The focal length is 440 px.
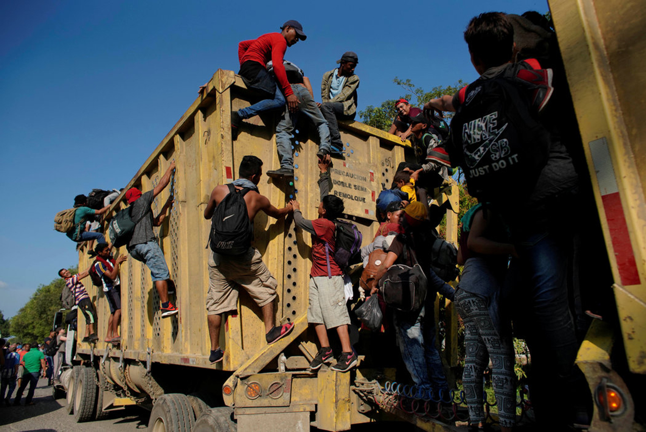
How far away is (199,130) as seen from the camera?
163 inches

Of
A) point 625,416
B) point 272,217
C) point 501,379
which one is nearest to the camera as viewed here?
point 625,416

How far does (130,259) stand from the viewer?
6.70 meters

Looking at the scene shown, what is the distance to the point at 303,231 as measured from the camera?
162 inches

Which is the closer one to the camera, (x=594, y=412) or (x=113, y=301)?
(x=594, y=412)

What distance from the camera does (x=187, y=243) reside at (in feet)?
14.8

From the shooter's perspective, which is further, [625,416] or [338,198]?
[338,198]

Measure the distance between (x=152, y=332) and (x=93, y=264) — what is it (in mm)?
2662

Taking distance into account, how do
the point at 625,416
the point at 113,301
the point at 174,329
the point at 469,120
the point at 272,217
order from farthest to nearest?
the point at 113,301 > the point at 174,329 > the point at 272,217 > the point at 469,120 > the point at 625,416

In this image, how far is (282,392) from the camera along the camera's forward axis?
131 inches

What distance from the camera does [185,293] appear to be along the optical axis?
4.44m

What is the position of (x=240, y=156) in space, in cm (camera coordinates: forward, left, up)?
(390, 73, 53)

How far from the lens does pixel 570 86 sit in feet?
5.48

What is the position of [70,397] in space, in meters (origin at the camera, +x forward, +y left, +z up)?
(8.98, 5.13, -3.70)

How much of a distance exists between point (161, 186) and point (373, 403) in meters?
3.33

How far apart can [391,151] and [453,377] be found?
101 inches

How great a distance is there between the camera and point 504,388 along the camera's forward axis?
7.40 ft

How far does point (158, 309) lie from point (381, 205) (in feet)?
9.64

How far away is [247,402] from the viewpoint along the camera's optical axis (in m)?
3.28

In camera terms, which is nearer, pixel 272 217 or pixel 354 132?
pixel 272 217

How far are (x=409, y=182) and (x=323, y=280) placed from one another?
163cm

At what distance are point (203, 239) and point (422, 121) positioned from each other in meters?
2.77

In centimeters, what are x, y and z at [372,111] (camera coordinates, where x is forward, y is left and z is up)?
(1554, -175, 366)
